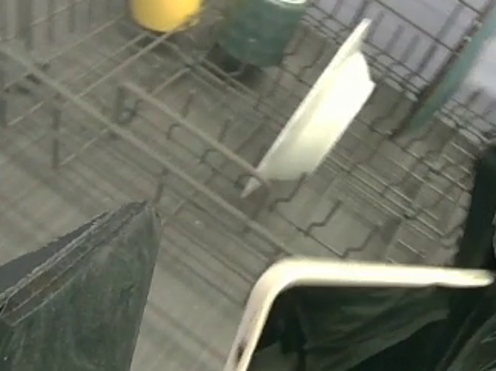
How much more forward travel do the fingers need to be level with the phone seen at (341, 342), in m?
Measured along the approach axis, the fingertips are short of the phone seen at (341, 342) by 0.015m.
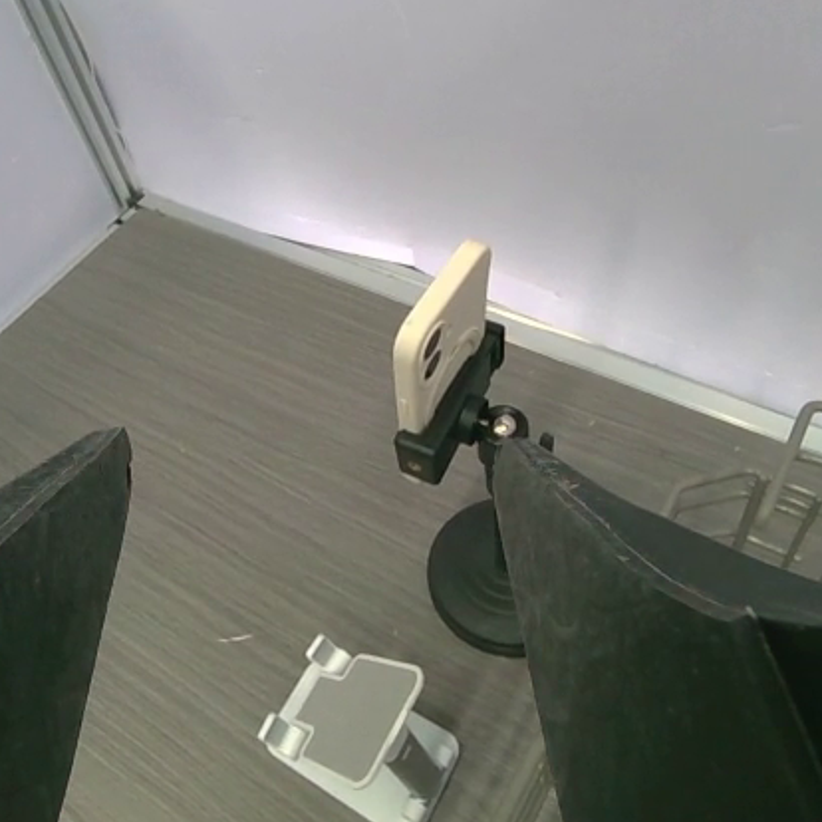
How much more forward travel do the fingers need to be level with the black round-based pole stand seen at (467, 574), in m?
Measured along the approach axis, the fingertips are short of the black round-based pole stand seen at (467, 574) by 0.143m.
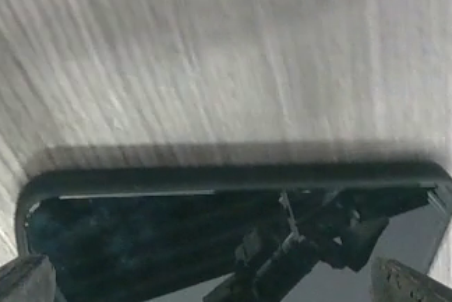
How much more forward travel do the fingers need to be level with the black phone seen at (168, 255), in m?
Measured along the approach axis, the fingertips are short of the black phone seen at (168, 255) by 0.022m.
